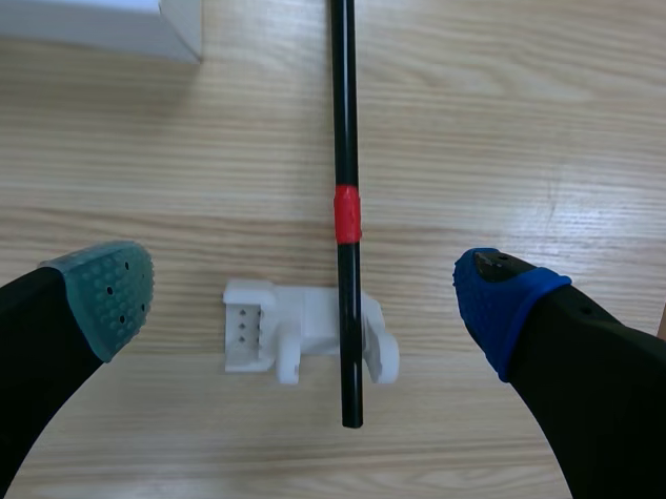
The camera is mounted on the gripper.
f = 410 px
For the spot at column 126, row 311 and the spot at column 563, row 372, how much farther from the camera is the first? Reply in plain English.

Relative to the camera, the spot at column 126, row 311 is deeper than the spot at column 563, row 372 by 1.2 inches.

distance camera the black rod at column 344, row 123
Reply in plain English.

The black rod at column 344, row 123 is at a depth of 7.9 inches.

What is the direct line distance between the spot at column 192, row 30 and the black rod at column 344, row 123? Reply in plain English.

The distance separating the spot at column 192, row 30 and the black rod at column 344, row 123 is roughly 3.1 inches.

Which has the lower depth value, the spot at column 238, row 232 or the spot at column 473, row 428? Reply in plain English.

Between the spot at column 238, row 232 and the spot at column 473, row 428, the lens is nearest to the spot at column 238, row 232.

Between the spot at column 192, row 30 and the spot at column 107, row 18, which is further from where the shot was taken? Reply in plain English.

Measured from the camera, the farther of the spot at column 107, row 18 and the spot at column 192, row 30 is the spot at column 192, row 30.

